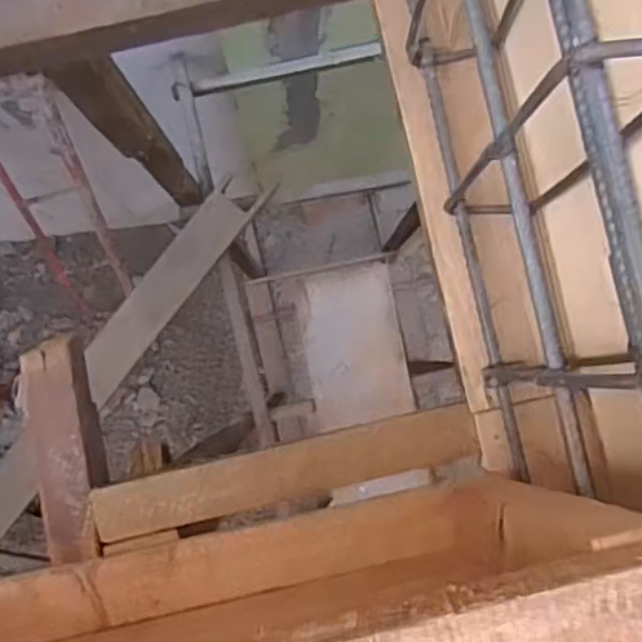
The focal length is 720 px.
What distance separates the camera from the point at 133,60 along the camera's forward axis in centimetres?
166.0

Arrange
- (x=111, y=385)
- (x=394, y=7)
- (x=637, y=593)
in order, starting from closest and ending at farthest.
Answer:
(x=637, y=593) < (x=394, y=7) < (x=111, y=385)

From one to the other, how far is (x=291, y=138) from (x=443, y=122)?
1640 mm

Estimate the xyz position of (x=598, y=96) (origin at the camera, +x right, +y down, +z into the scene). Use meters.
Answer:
(0.127, -0.103, 0.339)

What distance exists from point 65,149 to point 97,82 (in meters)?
1.026

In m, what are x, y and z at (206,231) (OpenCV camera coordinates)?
(-0.269, -0.207, 1.681)

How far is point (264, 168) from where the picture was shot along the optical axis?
7.728 ft

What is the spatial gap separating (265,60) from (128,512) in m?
1.352

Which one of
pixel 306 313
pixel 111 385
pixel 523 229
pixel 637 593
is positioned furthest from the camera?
pixel 306 313

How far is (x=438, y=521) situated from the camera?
624mm

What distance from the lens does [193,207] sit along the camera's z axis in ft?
5.764

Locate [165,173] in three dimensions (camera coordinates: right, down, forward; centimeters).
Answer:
(-32.6, -30.9, 151.5)

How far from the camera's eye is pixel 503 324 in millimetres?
648

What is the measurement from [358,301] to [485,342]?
3.624 feet

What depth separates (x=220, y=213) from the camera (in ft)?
5.530

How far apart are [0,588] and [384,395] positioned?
1227mm

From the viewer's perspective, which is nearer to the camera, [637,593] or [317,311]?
[637,593]

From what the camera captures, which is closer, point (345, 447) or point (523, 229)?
point (523, 229)

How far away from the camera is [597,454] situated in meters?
0.641

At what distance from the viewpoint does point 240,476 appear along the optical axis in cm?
67.0

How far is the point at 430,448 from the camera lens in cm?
67.8

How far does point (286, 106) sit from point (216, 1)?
4.783 ft

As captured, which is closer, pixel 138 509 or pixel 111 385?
pixel 138 509
